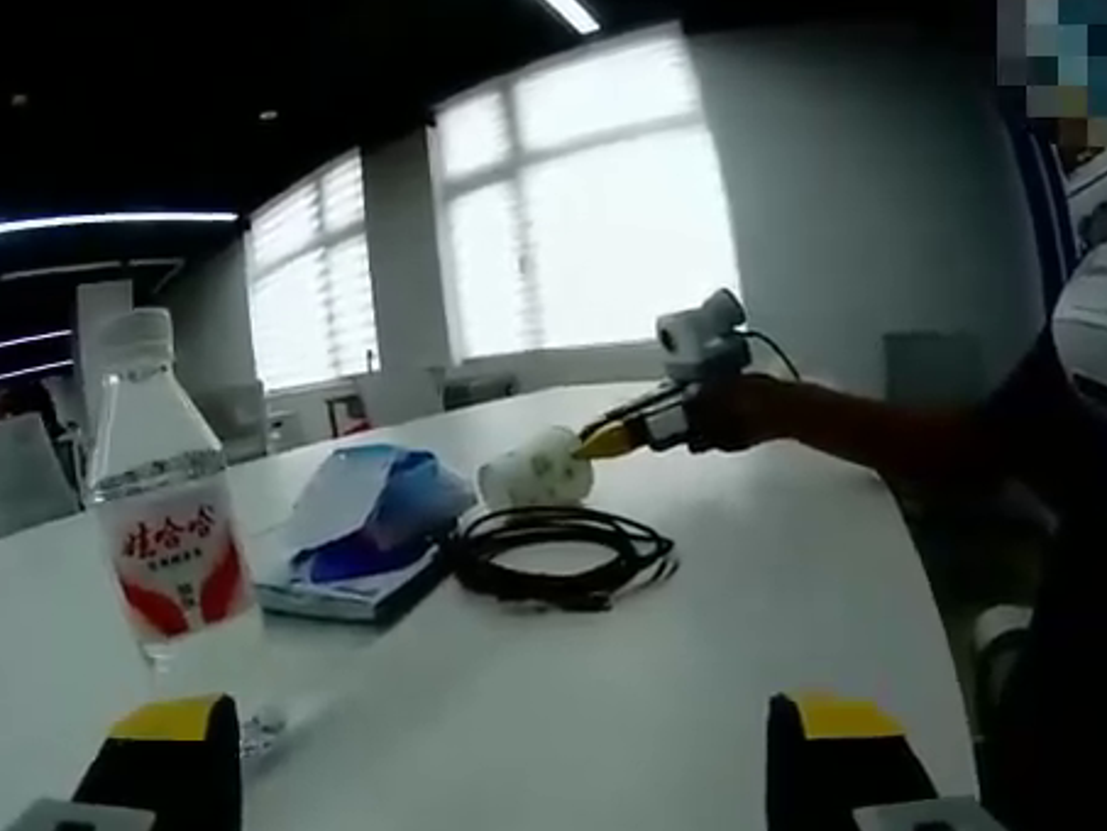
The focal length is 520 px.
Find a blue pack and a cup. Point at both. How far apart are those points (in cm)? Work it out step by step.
Blue pack: pixel (367, 514), depth ≈ 33.0 cm
Cup: pixel (533, 477), depth ≈ 43.4 cm
Difference in the image plane ≈ 11.4 cm
Depth difference = 43.4 − 33.0 = 10.4 cm
Total distance = √(difference in the image plane² + depth difference²) = √(11.4² + 10.4²) = 15.4 cm
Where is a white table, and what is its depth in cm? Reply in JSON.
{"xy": [551, 820], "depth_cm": 13.5}
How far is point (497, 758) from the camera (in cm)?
16.7
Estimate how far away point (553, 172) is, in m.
2.622
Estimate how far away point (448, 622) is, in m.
0.280
